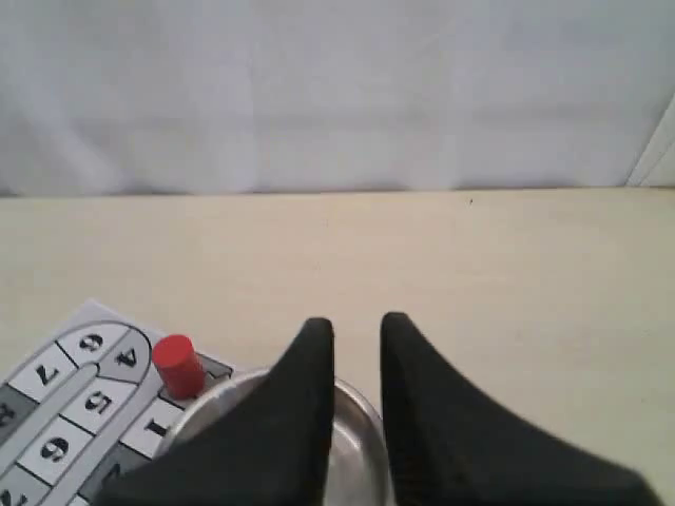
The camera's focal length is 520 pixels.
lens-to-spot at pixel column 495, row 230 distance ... 62 cm
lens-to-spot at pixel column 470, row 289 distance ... 55 cm
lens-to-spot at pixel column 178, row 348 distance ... 44 cm
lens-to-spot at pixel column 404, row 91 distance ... 59 cm
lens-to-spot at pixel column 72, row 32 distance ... 55 cm
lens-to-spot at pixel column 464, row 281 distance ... 56 cm
